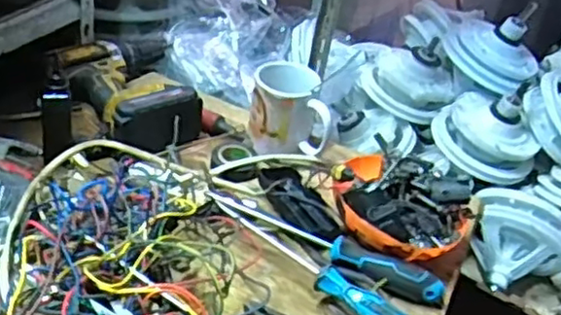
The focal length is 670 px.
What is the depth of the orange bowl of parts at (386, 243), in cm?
72.7
